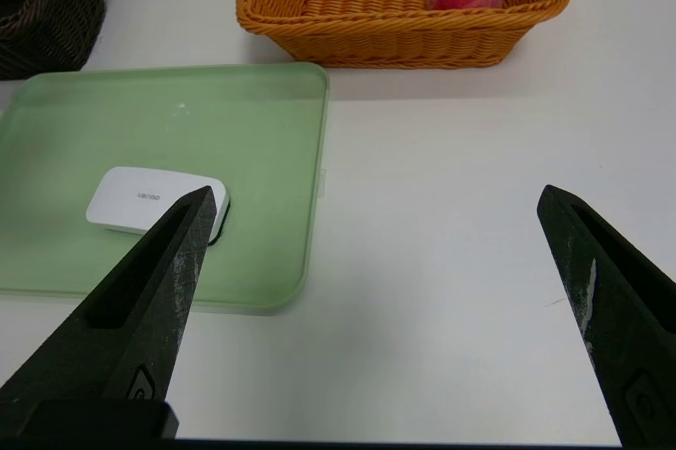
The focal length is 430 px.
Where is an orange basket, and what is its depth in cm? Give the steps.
Position in the image: (400, 25)
Opposite edges: (240, 24), (536, 24)
Size in the image = 536 − 240 = 296 px
True size ≈ 25.6 cm
Depth = focal length × true size ÷ size in the image = 430 × 25.6 ÷ 296 = 37.2 cm
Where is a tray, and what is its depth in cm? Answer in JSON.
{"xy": [284, 175], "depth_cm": 40.5}
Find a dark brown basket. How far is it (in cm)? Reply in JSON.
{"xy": [2, 32], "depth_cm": 41.0}
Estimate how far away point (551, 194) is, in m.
0.11
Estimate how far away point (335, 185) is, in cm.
39.6
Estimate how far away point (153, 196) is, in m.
0.38
